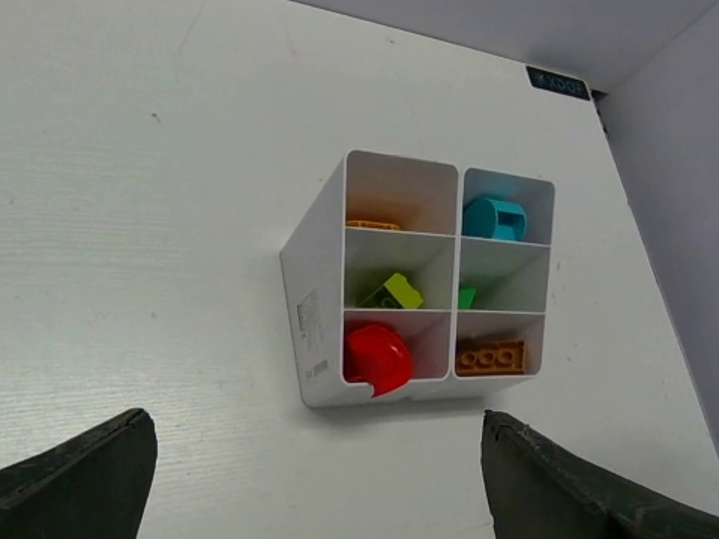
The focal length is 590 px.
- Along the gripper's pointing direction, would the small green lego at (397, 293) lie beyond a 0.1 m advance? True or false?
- True
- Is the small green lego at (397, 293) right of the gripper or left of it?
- The small green lego at (397, 293) lies to the gripper's right.
